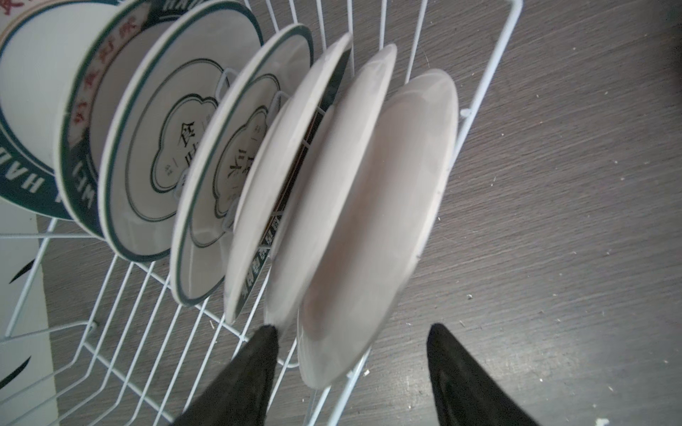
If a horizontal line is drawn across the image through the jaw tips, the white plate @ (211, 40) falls above it.
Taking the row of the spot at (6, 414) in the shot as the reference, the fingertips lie above it.
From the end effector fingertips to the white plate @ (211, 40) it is 17.3 cm.
